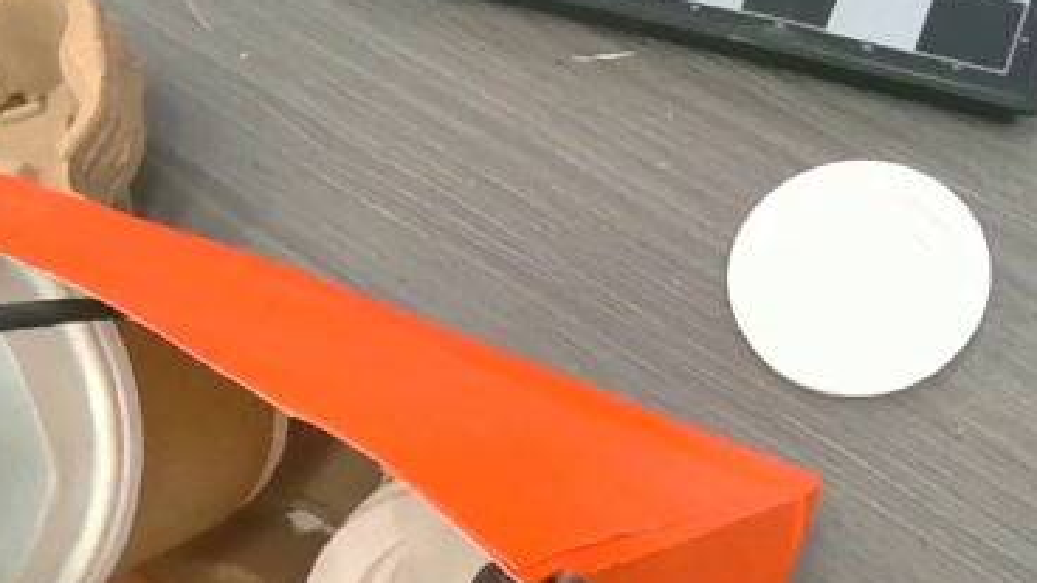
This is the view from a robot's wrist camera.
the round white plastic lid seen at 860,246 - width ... 9.2cm
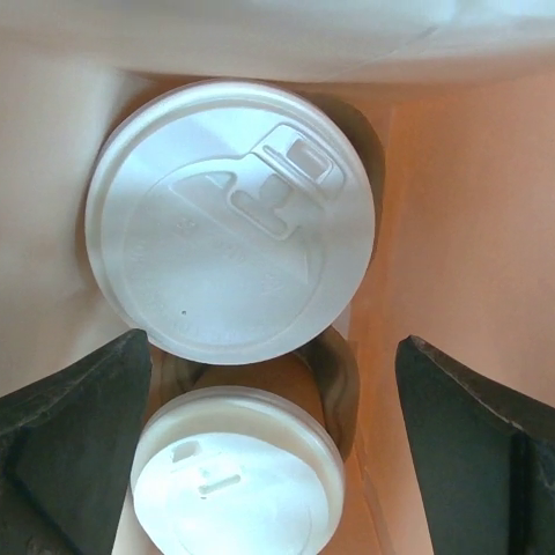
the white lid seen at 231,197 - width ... 8.2cm
